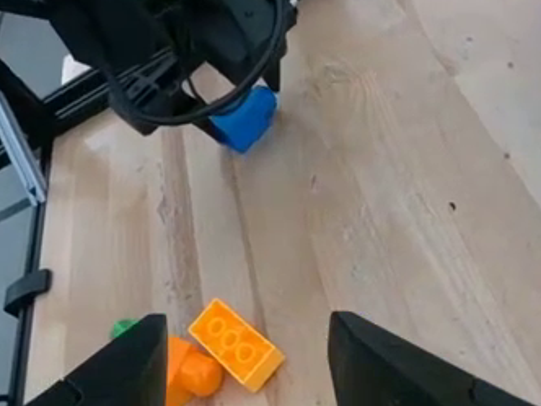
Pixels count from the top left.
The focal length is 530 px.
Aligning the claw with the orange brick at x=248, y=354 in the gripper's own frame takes 25 millimeters right and 136 millimeters down.
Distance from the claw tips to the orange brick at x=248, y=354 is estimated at 248 millimeters.
